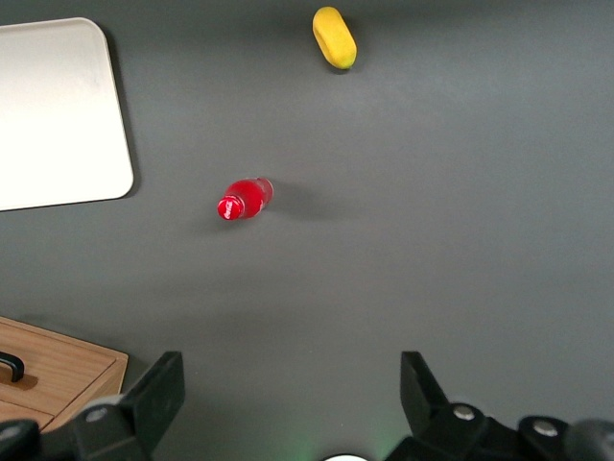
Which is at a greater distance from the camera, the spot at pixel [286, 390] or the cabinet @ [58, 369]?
spot at pixel [286, 390]

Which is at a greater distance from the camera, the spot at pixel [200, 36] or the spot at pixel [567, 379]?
spot at pixel [567, 379]

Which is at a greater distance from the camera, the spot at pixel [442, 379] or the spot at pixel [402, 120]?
spot at pixel [442, 379]

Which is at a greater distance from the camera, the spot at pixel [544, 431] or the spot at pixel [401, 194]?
spot at pixel [401, 194]

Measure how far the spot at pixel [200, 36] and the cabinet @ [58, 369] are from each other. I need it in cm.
56.6

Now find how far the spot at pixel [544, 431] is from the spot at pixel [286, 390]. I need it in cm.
65.3

